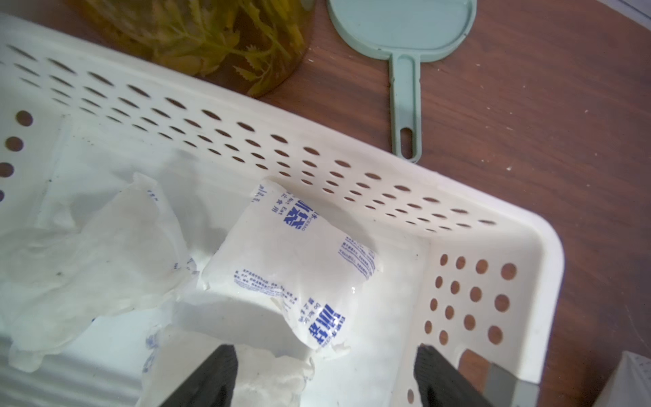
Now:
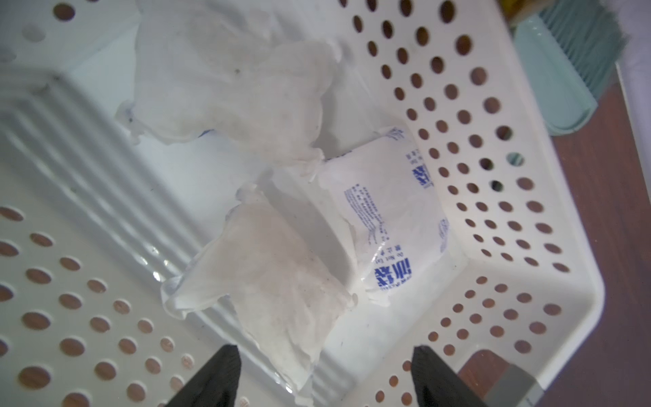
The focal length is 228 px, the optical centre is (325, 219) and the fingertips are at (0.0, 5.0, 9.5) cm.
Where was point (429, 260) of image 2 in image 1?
[353, 291]
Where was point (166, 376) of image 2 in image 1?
out of view
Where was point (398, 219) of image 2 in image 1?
[295, 275]
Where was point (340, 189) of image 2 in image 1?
[230, 281]
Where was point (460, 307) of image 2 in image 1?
[435, 302]
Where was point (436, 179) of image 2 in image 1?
[329, 197]
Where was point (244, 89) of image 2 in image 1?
[73, 282]
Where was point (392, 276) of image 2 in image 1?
[323, 330]
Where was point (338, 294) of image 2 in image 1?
[278, 378]
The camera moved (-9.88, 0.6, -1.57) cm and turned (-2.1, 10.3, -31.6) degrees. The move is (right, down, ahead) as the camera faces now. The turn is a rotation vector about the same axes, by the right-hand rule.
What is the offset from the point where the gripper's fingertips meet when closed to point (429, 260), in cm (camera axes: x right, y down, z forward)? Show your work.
In image 1: (353, 291)
Lens distortion: small
Corrected for the turn = (353, 291) rotated by (2.1, -10.3, 31.6) degrees = (274, 276)
Disparity in x = 274 − 429 = -155 px
Pixels from centre = 274 − 325 = -51 px
Depth = (focal length × move right − pixels from centre × move ahead) / disparity = (228 × (-9.88) − (-51) × (-1.57)) / (-155) = (-2252.64 − 80.07) / (-155) = -2332.71 / (-155) = 15.0 cm
Right of the camera ≈ 6.8 cm
Down from the camera ≈ 2.5 cm
Offset = (right, down, depth) − fingertips = (6.8, 2.5, 15.0) − (0.0, 5.0, 9.5) = (6.8, -2.5, 5.5) cm
Between the fingers? no
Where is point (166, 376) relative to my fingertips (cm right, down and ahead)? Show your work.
In image 1: out of view, so can't triangulate
Depth by eye ≈ 13.0 cm
Right of the camera ≈ -9.1 cm
Down from the camera ≈ 8.3 cm
Offset = (right, down, depth) − fingertips = (-9.1, 8.3, 13.0) − (0.0, 5.0, 9.5) = (-9.1, 3.3, 3.5) cm
Between the fingers? no
